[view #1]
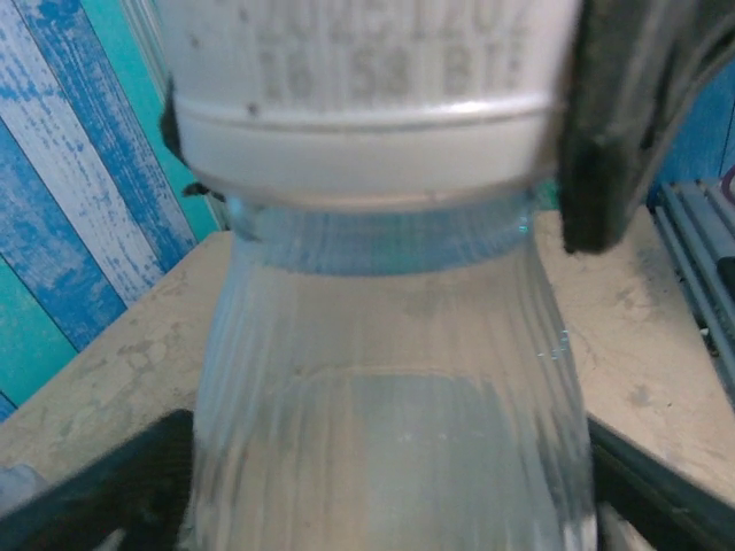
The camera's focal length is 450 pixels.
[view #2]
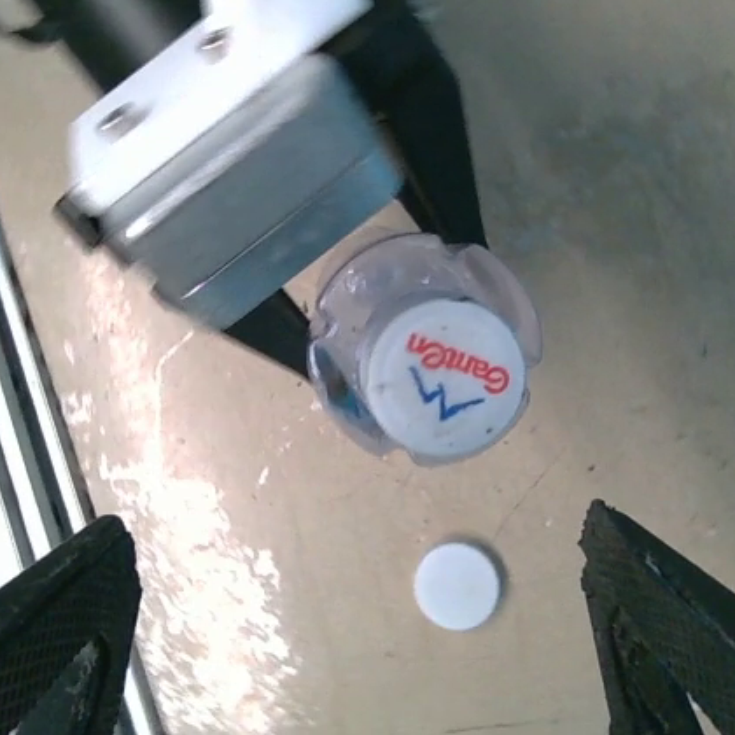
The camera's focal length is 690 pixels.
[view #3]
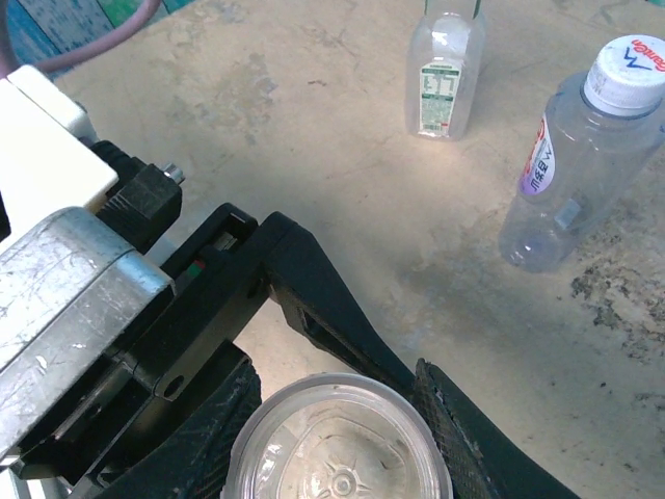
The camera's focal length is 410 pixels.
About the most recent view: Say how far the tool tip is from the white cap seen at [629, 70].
18.1cm from the fingertips.

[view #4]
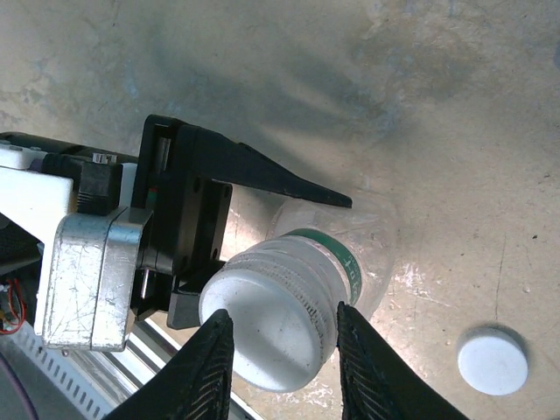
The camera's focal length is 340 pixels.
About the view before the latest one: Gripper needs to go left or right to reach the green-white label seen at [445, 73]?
Should be right.

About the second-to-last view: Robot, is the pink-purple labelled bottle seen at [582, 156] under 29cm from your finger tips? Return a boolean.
true

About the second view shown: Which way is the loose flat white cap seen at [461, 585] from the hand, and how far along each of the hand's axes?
It's 4.9cm to the right, 18.7cm down and 15.5cm forward.

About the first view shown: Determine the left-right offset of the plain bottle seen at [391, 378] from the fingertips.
About 0.3cm to the right.

